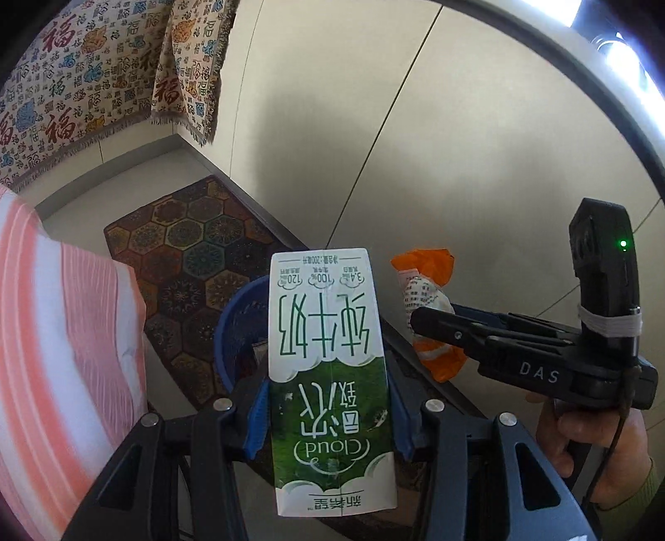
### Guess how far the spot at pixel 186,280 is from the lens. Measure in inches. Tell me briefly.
About 23.9 inches.

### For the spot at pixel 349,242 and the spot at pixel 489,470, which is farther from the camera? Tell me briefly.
The spot at pixel 349,242 is further away.

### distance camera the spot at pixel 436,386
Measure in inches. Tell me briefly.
24.2 inches or so.

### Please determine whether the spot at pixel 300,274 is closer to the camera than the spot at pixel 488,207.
Yes

